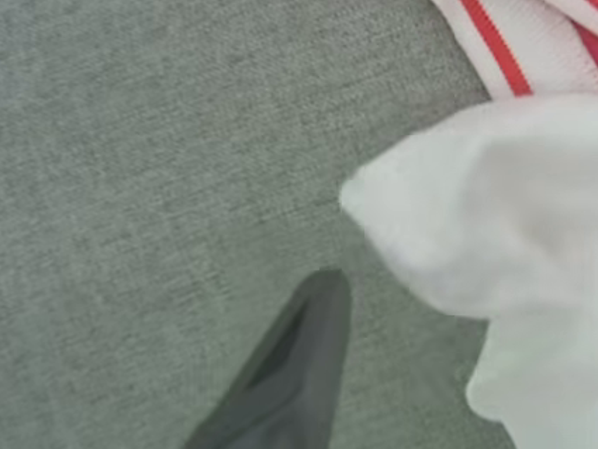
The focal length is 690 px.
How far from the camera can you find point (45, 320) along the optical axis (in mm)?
176

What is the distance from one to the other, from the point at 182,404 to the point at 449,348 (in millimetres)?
59

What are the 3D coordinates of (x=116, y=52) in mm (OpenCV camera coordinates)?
(-42, -41, 177)

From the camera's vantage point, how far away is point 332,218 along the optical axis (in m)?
0.158

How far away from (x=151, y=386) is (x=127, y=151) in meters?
0.053

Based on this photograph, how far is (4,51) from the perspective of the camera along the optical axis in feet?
0.611

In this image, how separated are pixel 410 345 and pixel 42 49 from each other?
0.368 ft

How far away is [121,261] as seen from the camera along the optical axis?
0.564 ft

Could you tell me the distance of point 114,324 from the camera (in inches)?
6.74

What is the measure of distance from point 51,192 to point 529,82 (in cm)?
11.2

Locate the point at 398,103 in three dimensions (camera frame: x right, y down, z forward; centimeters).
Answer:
(2.2, -2.8, 15.7)

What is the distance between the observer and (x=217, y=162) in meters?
0.167

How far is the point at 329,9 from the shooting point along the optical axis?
6.42 inches

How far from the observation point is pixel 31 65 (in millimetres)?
183

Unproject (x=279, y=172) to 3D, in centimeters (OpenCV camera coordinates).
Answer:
(-0.4, -1.2, 16.3)

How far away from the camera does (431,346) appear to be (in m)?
0.151
